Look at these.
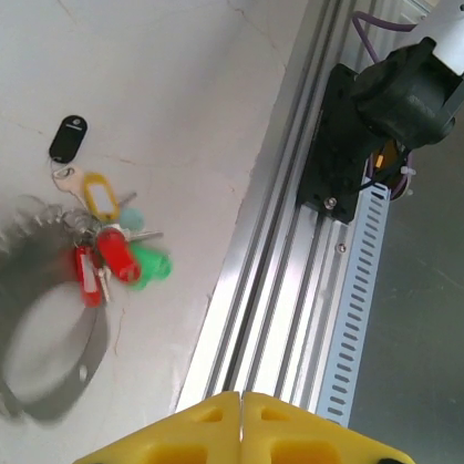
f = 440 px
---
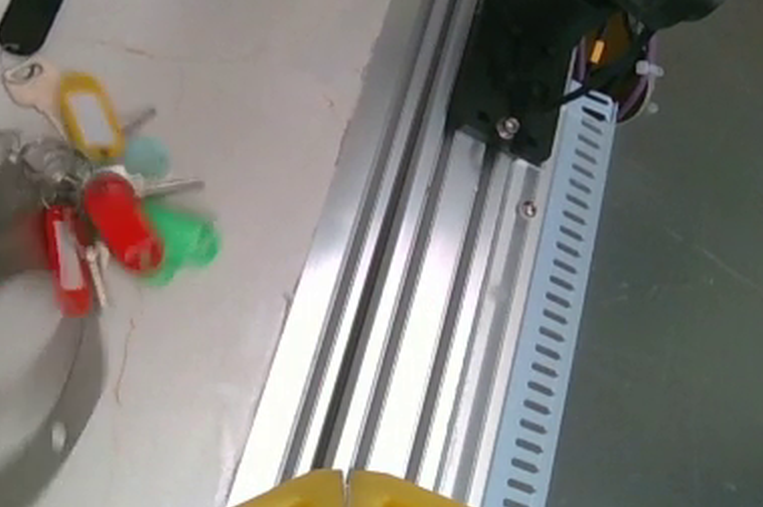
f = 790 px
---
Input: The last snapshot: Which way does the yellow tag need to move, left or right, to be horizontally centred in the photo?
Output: right
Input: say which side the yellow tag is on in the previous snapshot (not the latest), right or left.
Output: left
